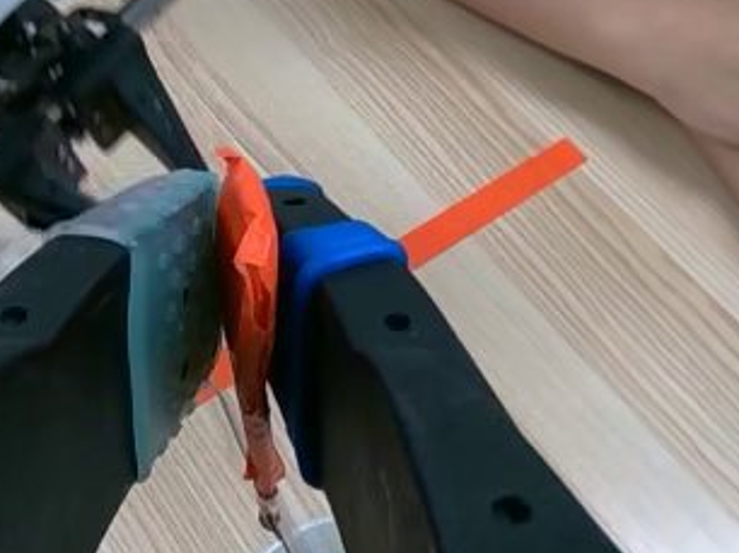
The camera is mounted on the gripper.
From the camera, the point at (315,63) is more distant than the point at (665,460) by 10.7 centimetres.
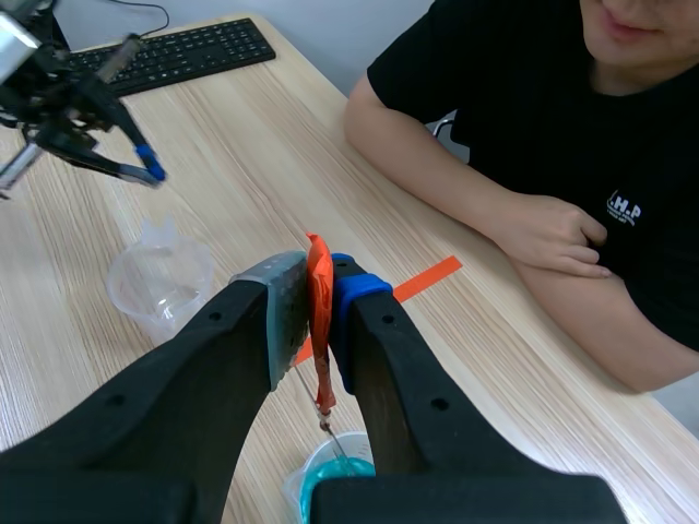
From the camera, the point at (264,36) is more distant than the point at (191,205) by 23.1 centimetres.
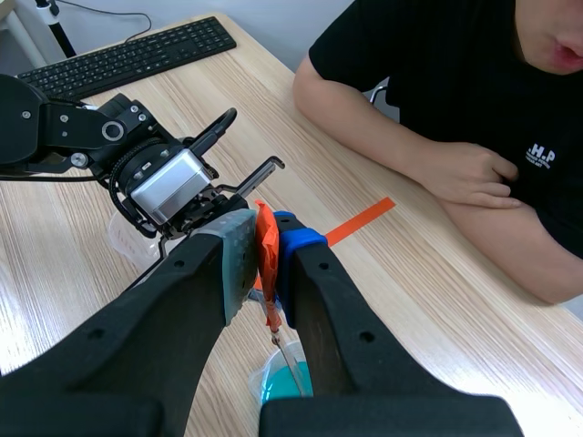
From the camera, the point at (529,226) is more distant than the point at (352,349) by 37.3 centimetres.
